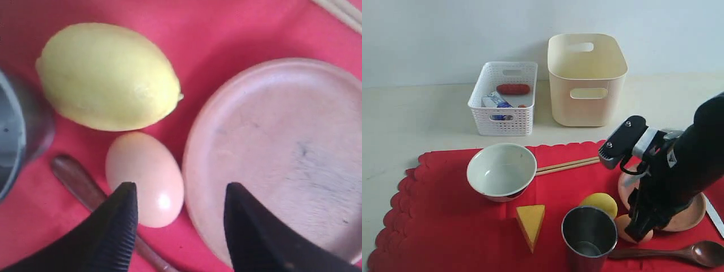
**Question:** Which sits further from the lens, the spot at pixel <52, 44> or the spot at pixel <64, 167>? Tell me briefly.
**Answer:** The spot at pixel <64, 167> is the farther one.

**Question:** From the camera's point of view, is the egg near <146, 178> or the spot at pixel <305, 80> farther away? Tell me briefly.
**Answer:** The spot at pixel <305, 80> is the more distant one.

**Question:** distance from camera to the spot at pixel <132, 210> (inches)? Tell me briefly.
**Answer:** Roughly 4.2 inches from the viewpoint.

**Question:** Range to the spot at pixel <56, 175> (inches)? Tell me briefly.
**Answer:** Its depth is about 6.8 inches.

